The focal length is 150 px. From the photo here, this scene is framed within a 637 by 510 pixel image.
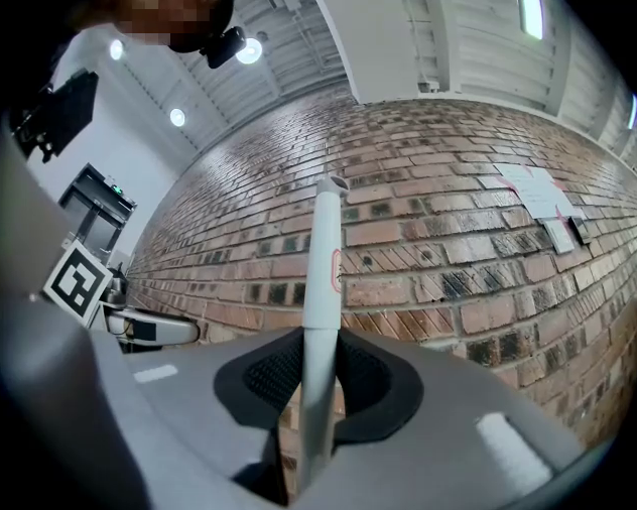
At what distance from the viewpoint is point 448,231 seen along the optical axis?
0.808ft

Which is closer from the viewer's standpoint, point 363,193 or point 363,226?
point 363,226

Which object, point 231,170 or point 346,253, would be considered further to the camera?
point 231,170

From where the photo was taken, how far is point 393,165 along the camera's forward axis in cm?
37.6

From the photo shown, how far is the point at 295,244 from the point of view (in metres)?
0.371

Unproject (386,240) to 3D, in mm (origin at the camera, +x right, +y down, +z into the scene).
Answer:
(137, -29, 290)

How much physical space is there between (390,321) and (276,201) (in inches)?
18.55

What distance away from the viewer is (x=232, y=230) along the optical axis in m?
0.518

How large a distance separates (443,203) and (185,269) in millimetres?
928

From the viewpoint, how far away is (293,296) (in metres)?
0.309

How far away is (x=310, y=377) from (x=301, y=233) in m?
0.326

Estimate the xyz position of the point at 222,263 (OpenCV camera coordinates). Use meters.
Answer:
(-0.316, 0.029, 0.455)

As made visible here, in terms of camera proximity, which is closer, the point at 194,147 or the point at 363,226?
the point at 363,226

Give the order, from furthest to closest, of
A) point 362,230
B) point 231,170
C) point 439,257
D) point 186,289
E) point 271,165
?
point 231,170
point 271,165
point 186,289
point 362,230
point 439,257

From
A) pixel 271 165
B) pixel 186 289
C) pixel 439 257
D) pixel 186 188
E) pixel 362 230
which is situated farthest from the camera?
pixel 186 188

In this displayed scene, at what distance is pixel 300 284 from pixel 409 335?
222mm

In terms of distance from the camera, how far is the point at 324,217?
11.6 centimetres

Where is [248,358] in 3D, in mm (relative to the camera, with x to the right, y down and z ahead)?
(-33, 49, 61)

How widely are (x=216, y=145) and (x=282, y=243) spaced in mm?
4183

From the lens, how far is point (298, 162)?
56.9 centimetres

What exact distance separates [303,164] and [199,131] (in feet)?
19.589

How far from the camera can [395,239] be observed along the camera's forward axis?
0.930ft

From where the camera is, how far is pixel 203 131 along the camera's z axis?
3.369 m
